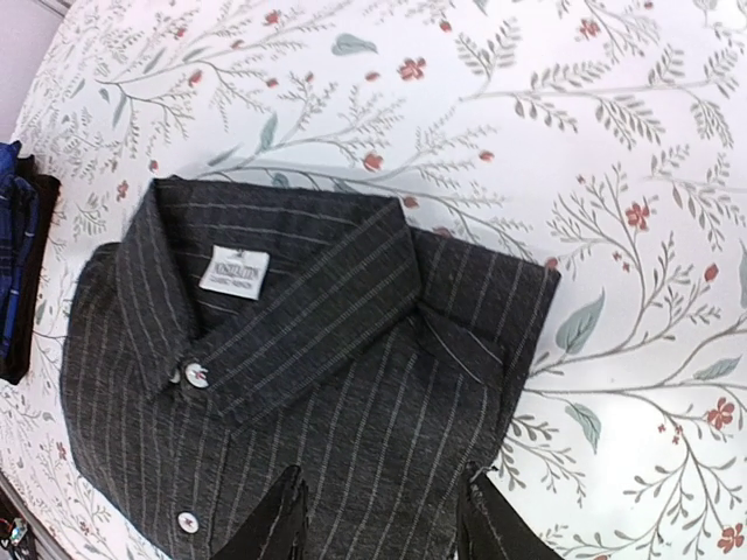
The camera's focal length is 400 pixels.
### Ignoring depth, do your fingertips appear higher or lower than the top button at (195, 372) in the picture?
lower

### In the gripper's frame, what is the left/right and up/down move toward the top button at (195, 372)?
left 8 cm, down 2 cm

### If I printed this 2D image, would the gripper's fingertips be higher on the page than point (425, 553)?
yes

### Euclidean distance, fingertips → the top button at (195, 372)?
11 cm

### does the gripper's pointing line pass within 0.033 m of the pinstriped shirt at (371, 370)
yes

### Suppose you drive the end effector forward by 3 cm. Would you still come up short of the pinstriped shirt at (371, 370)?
yes

